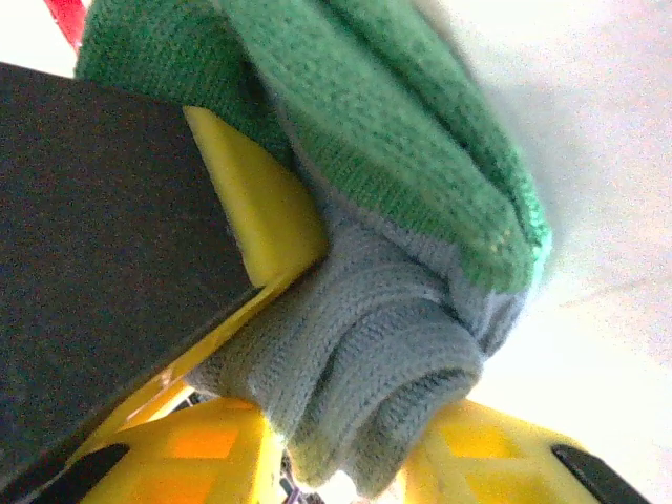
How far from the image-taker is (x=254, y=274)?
64 mm

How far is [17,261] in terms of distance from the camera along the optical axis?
0.046 m

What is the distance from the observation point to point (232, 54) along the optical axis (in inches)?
2.79

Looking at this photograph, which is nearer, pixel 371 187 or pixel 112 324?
pixel 112 324

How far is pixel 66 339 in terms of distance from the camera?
4.6 cm

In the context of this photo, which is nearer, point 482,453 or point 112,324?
point 112,324

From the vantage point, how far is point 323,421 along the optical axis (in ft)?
0.226

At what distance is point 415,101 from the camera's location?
59 millimetres

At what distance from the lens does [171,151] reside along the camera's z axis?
0.213 ft

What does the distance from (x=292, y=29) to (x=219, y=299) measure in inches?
1.56

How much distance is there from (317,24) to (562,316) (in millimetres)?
58

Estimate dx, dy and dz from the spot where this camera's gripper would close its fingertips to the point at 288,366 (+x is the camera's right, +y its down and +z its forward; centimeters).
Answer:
(-0.9, -1.4, -2.4)

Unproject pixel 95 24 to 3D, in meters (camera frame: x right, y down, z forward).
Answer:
(-0.038, -0.037, 0.066)

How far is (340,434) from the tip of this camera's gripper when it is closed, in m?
0.028

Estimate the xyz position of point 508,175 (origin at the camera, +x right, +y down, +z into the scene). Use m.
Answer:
(0.025, -0.011, 0.058)

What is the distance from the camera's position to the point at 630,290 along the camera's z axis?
0.177 feet

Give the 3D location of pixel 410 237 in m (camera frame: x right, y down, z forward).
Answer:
(0.013, -0.002, 0.071)

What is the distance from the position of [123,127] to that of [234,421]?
51 millimetres

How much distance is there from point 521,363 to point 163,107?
0.081 metres

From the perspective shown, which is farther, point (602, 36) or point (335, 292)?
point (335, 292)

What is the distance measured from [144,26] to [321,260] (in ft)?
0.159

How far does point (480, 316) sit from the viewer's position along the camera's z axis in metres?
0.070

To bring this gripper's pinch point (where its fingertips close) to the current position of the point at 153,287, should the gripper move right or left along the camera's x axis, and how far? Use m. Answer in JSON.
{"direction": "left", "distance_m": 0.025}
